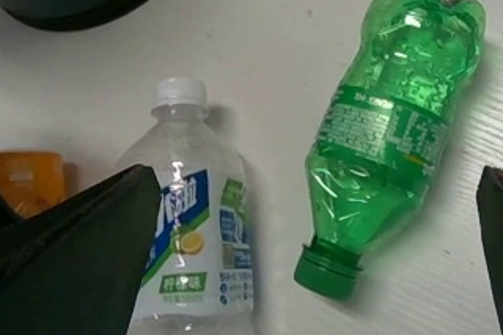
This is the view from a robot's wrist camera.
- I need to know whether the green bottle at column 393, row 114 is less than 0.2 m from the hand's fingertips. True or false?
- true
